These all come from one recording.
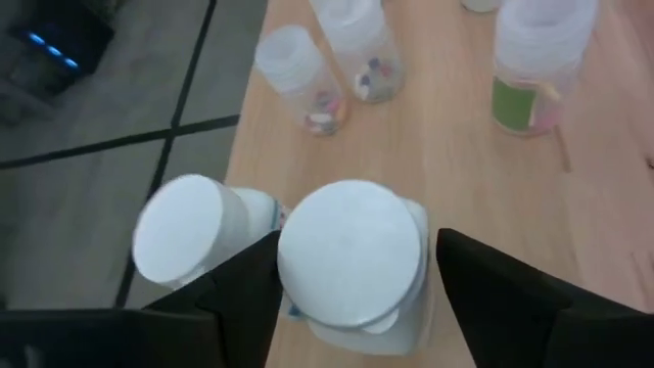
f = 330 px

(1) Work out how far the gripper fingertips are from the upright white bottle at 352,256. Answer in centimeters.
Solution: 2.2cm
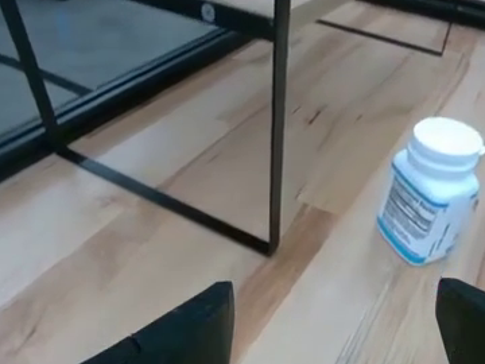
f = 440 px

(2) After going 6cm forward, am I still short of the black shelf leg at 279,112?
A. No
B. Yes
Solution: B
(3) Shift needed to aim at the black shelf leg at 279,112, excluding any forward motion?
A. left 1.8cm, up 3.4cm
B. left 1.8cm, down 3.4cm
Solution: A
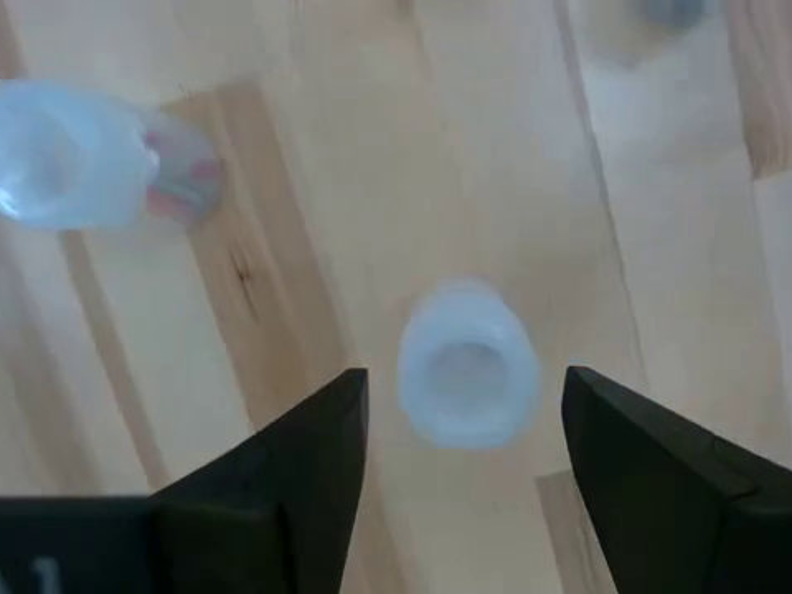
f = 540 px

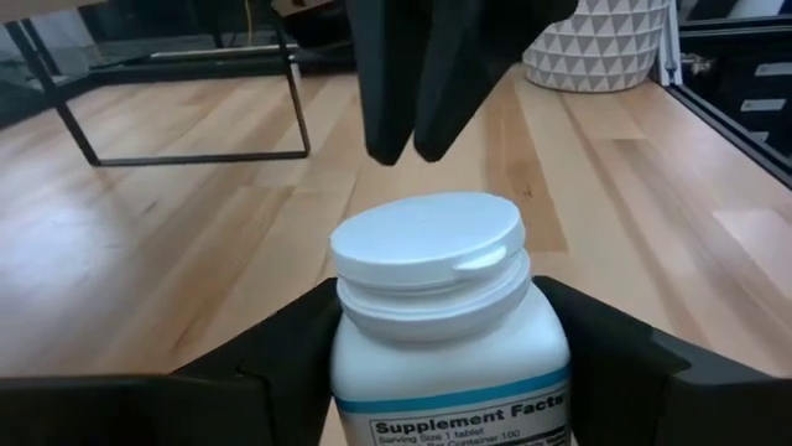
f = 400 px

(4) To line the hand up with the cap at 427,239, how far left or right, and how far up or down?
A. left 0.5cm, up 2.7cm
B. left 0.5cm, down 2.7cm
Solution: A
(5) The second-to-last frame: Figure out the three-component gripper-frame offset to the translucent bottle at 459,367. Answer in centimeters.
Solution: left 0.2cm, up 0.1cm, forward 0.9cm
